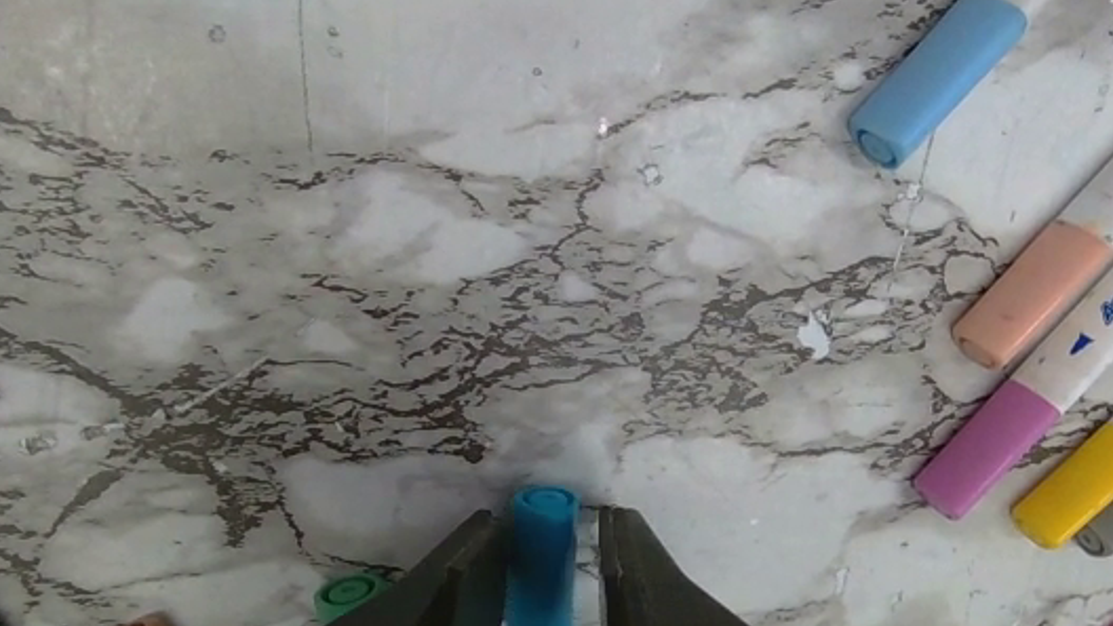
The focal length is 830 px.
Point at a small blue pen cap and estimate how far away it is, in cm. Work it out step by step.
Pixel: (977, 32)
Opposite edges: (911, 52), (962, 100)
Size in the image = sqrt((962 - 911)^2 + (100 - 52)^2) = 70 px
Actual size: about 1.2 cm
Distance from the camera = focal length * actual size / size in the image = 830 * 1.2 / 70 = 14.2 cm
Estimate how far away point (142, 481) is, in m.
0.13
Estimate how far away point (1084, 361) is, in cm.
16.7
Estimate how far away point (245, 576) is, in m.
0.14
